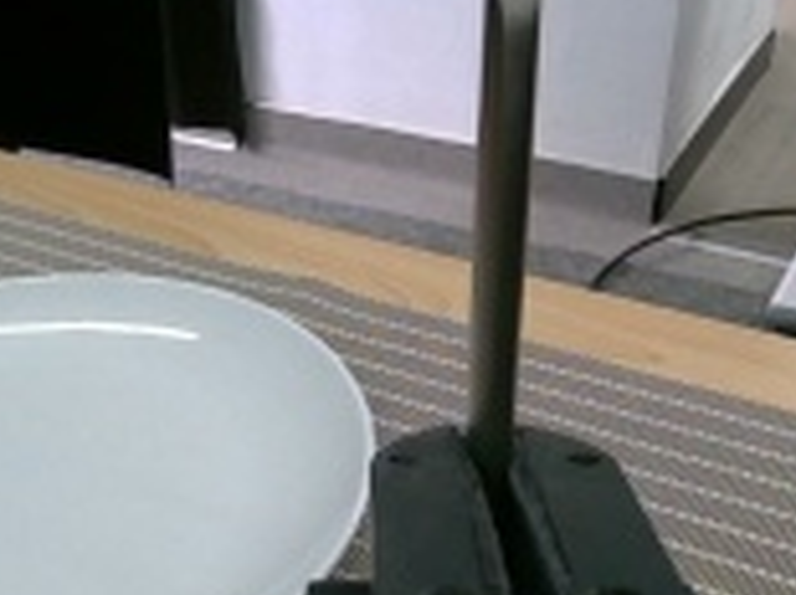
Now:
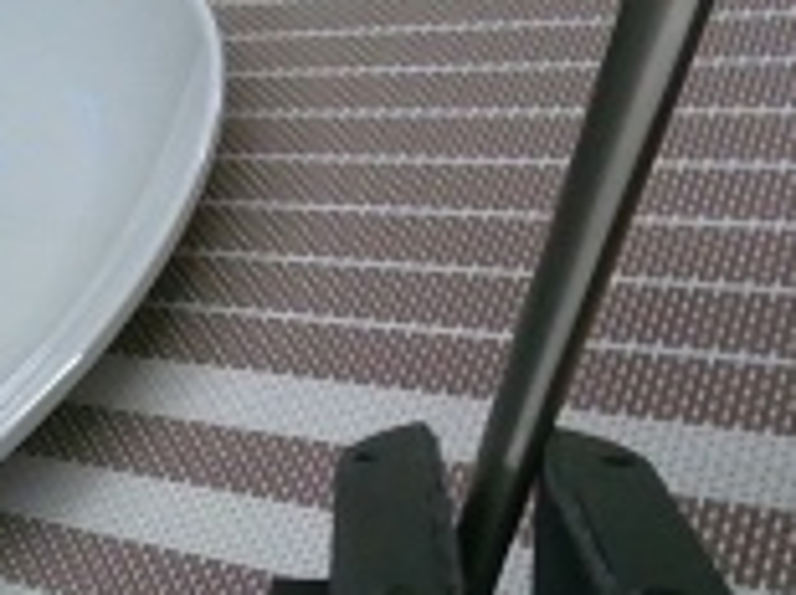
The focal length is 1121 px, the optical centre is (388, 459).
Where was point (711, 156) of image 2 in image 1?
out of view
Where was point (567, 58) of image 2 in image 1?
hidden
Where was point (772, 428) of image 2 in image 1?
out of view
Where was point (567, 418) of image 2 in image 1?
out of view
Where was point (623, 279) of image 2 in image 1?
out of view
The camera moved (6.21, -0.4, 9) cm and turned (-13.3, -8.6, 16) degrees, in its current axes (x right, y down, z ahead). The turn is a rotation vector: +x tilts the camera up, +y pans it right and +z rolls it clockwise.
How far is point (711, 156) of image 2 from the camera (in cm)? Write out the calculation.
In image 1: out of view, so can't triangulate
Estimated depth ≈ 17.7 cm
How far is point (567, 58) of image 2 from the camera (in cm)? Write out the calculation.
In image 1: hidden, so can't triangulate
Estimated depth ≈ 20.3 cm
